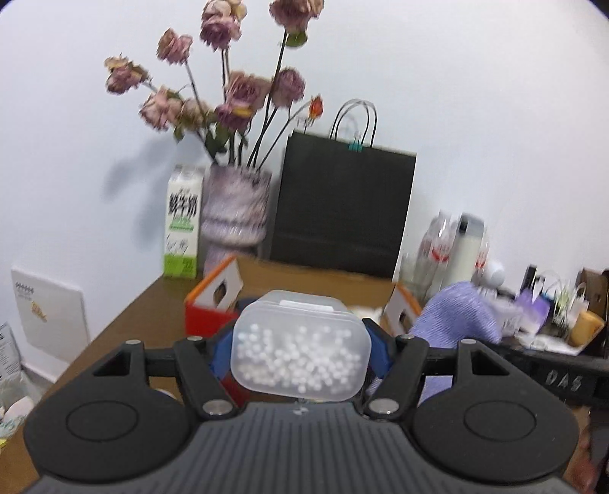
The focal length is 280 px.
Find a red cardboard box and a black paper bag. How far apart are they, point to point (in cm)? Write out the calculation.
Red cardboard box: at (205, 317), depth ≈ 32.7 cm
Black paper bag: at (342, 212), depth ≈ 54.4 cm
Difference across the image ≈ 25.2 cm
Depth difference = 54.4 - 32.7 = 21.7 cm
Straight-line distance = √(difference across the image² + depth difference²) = √(25.2² + 21.7²) = 33.3 cm
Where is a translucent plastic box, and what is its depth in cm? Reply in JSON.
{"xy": [300, 353], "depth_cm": 11.7}
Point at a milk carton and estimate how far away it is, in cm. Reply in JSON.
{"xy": [181, 224], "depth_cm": 54.0}
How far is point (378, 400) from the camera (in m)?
0.06
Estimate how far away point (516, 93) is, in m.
0.57
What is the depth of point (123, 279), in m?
0.67
